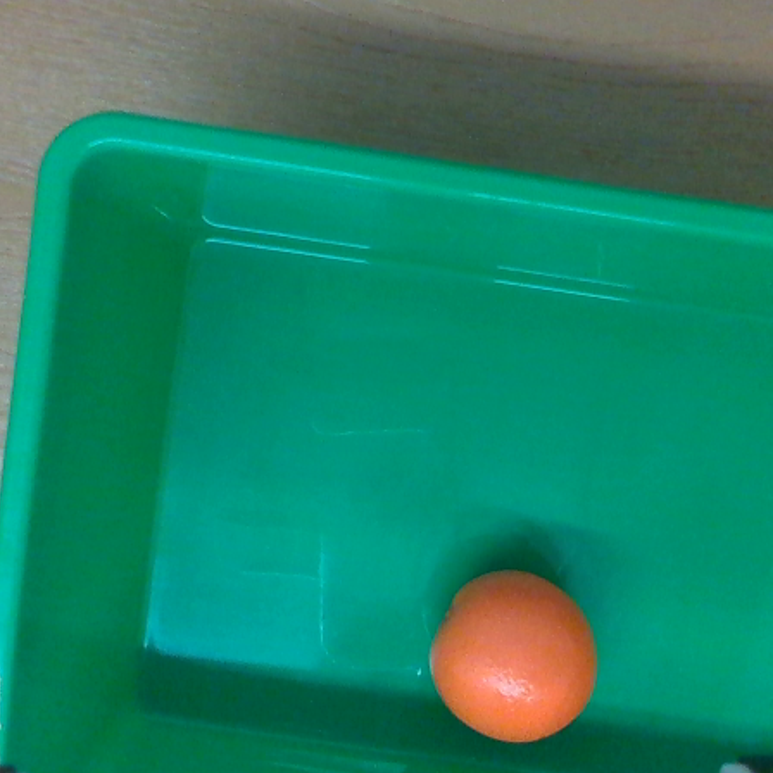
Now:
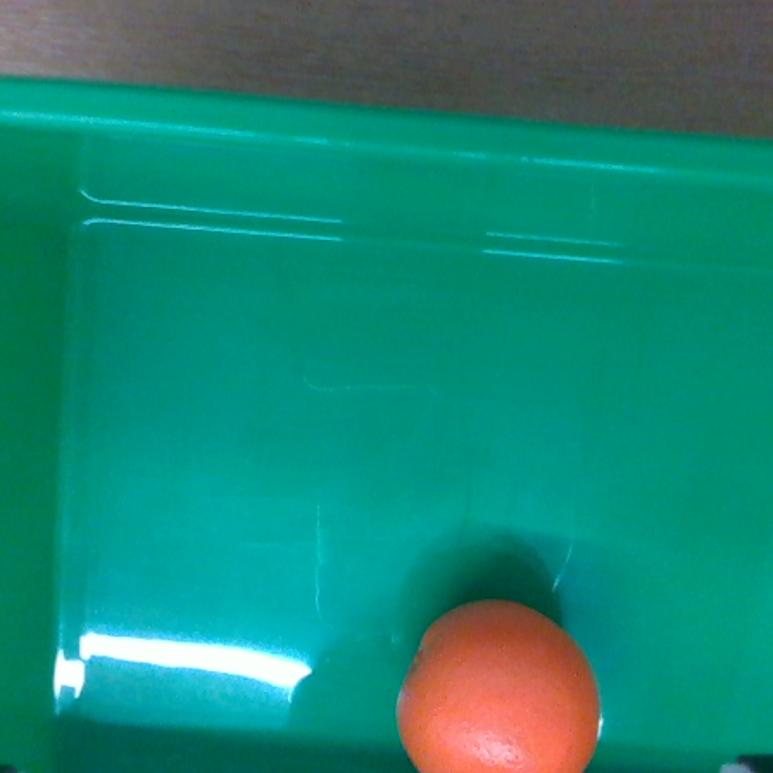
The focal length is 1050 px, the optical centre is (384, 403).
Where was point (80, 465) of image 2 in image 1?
[178, 438]
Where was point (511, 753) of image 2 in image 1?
[524, 686]
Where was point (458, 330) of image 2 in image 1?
[496, 348]
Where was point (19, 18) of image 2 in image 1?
[163, 74]
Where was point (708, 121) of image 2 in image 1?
[710, 192]
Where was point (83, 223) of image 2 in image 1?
[202, 242]
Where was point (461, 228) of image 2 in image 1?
[506, 264]
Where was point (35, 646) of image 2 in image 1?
[134, 592]
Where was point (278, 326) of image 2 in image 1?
[349, 335]
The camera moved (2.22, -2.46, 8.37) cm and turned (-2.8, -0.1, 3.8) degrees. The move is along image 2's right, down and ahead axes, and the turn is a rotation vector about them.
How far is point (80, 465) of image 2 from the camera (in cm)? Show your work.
In image 1: (178, 438)
Lens distortion: small
With the camera's turn undone = (178, 438) rotated by (2.8, 0.1, -3.8) degrees = (181, 400)
Disparity in x = 181 - 80 = 101 px
Pixels from centre = 181 - 384 = -203 px
Depth = (focal length · move right - pixels from centre · move ahead) / disparity = (1050 · 2.22 - (-203) · 8.37) / 101 = (2331 - (-1699.11)) / 101 = 4030.11 / 101 = 39.9 cm
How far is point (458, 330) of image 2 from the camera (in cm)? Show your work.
In image 1: (496, 348)
Lens distortion: small
With the camera's turn undone = (496, 348) rotated by (2.8, 0.1, -3.8) degrees = (493, 289)
Disparity in y = 289 - 330 = -41 px
Pixels from centre = 289 - 403 = -114 px
Depth = (focal length · move down - pixels from centre · move ahead) / disparity = (1050 · (-2.46) - (-114) · 8.37) / (-41) = (-2583 - (-954.18)) / (-41) = -1628.82 / (-41) = 39.7 cm
